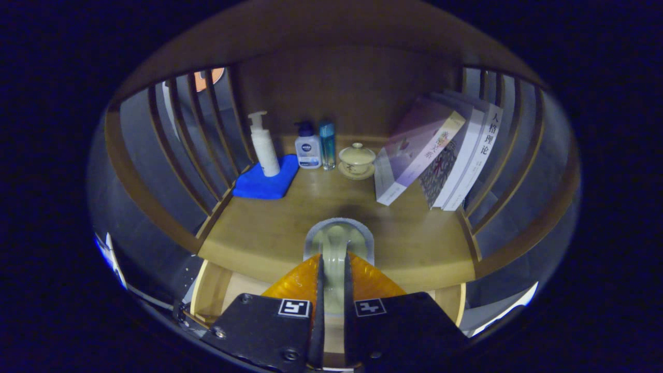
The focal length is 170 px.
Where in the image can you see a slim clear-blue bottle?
[327,145]

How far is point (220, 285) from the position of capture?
24.1cm

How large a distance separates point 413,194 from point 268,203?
31.6 centimetres

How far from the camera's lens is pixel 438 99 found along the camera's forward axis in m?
0.21

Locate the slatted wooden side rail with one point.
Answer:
(497, 170)

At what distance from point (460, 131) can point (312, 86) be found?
1.018 ft

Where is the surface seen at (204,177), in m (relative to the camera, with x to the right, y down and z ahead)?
(-0.270, -0.026, 0.262)

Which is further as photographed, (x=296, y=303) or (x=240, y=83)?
(x=240, y=83)

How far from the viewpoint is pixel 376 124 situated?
351 mm

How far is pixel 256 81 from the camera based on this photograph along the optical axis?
28.4cm

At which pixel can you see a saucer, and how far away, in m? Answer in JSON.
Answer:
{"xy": [355, 176], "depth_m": 0.372}

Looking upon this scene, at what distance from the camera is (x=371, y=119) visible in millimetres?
345

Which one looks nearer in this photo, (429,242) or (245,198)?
(429,242)

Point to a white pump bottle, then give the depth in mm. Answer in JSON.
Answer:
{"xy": [263, 145], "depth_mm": 345}

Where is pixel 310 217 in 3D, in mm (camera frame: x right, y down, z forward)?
(-48, 63, 308)

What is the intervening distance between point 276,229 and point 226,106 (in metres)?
0.36

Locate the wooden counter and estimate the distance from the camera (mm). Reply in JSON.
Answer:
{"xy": [259, 233], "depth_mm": 277}

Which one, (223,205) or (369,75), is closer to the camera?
(369,75)

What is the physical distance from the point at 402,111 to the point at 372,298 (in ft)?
1.26

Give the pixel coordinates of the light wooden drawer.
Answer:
(217, 290)

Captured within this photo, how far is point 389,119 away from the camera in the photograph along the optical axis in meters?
0.34

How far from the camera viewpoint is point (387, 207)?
0.32 m

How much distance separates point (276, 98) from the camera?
1.062 ft
